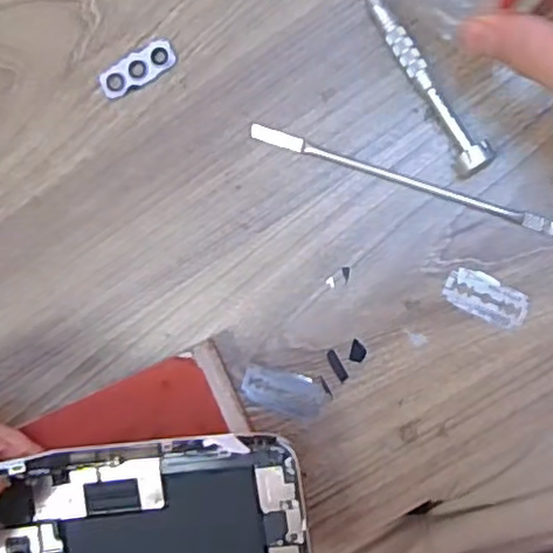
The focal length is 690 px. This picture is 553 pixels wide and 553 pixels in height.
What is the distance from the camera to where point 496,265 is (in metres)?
0.34

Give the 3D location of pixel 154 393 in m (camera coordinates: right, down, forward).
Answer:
(-0.056, 0.055, 0.332)

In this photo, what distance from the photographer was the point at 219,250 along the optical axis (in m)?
0.36

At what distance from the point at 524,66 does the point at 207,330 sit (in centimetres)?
20.2

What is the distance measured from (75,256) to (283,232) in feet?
0.37

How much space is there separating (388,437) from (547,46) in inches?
7.98

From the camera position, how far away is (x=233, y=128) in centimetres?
35.7

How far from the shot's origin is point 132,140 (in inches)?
14.51

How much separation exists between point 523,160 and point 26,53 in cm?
26.4

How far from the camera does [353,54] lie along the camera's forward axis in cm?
34.3

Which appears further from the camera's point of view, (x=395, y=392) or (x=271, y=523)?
(x=395, y=392)

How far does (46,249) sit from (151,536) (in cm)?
15.7

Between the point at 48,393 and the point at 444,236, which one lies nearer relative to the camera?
the point at 444,236

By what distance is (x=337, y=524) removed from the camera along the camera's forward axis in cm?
35.9

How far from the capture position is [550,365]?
333 millimetres

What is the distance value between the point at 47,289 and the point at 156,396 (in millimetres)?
96

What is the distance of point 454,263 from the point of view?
1.117ft

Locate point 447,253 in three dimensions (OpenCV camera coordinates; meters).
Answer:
(0.086, -0.012, 0.340)

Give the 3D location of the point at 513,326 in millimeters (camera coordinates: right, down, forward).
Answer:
(118, 25, 336)

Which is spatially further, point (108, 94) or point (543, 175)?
point (108, 94)

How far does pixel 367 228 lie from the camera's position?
1.141ft
